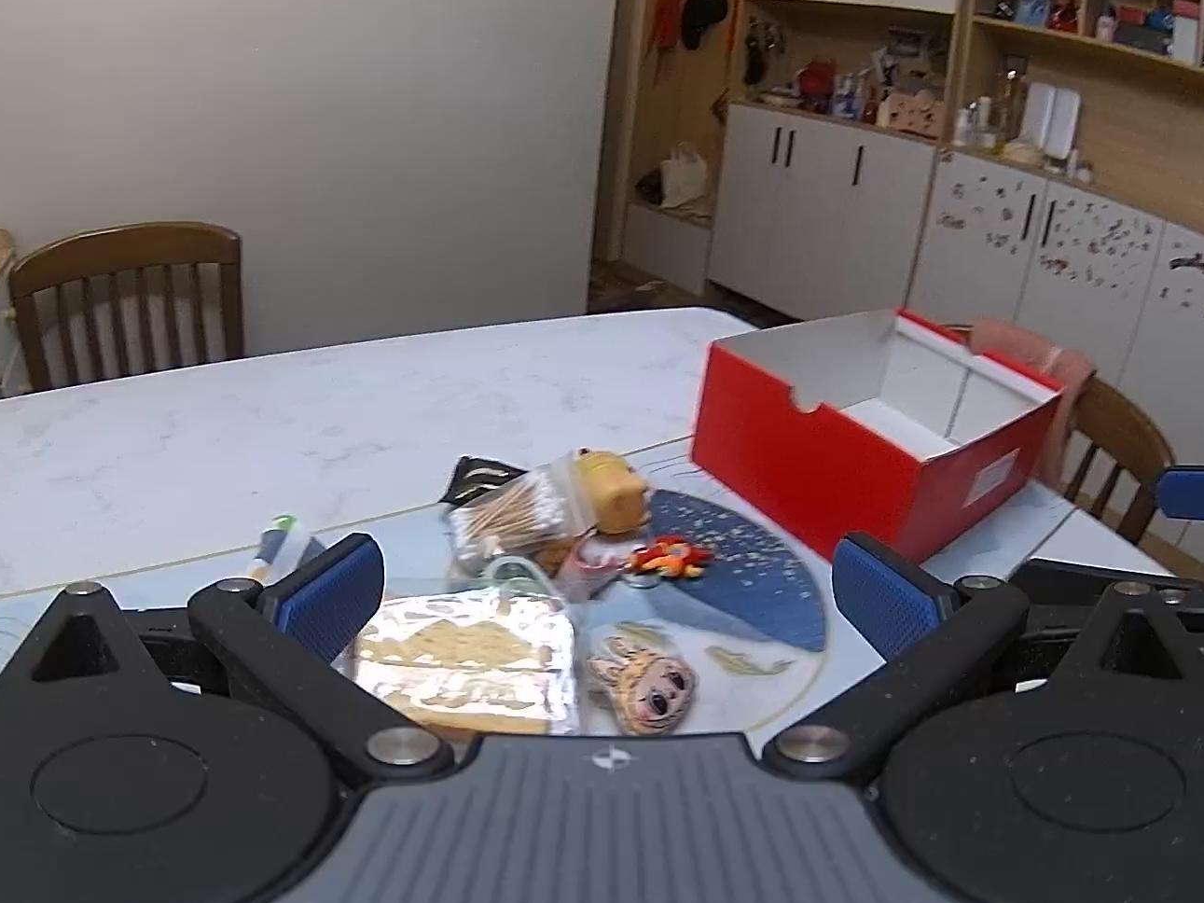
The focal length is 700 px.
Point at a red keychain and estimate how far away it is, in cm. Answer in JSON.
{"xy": [669, 556], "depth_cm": 45.1}
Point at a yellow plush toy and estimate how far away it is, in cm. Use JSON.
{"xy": [613, 493], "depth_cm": 46.2}
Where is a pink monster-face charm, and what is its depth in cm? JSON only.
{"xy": [643, 685], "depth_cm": 32.7}
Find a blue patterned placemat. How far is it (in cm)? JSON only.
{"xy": [757, 591], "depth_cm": 44.3}
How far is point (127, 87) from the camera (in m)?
0.939
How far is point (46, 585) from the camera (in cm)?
33.5
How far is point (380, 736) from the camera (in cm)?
6.1
